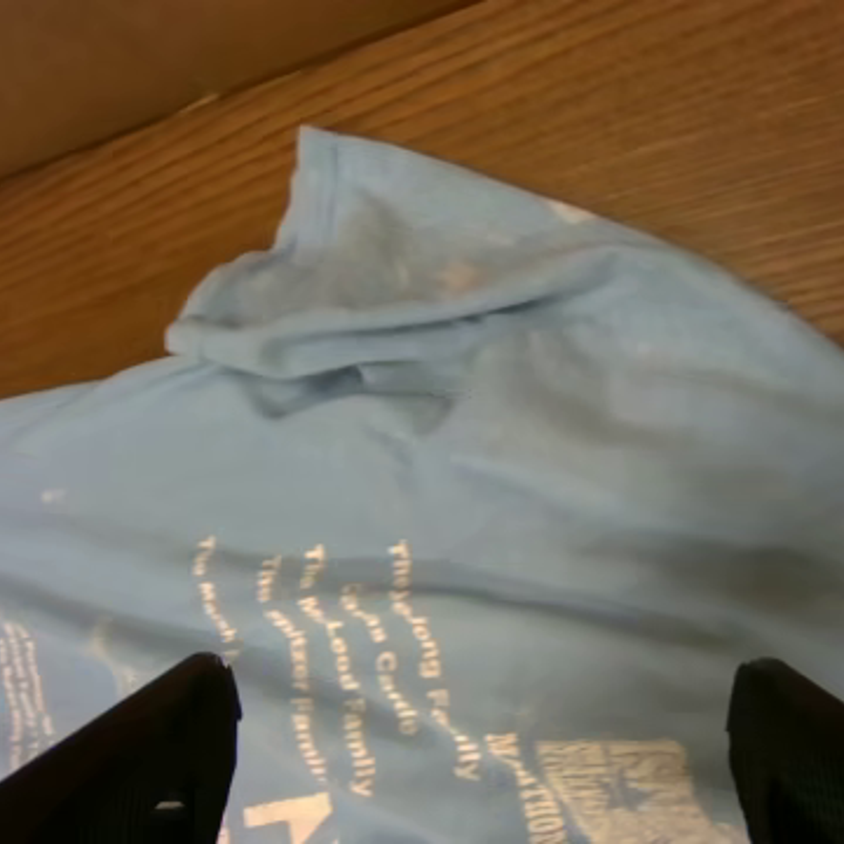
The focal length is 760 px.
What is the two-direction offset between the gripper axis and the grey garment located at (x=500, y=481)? 7 millimeters right and 76 millimeters down
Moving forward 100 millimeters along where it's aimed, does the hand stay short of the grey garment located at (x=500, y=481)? yes
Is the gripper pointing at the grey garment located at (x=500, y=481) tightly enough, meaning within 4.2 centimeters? no
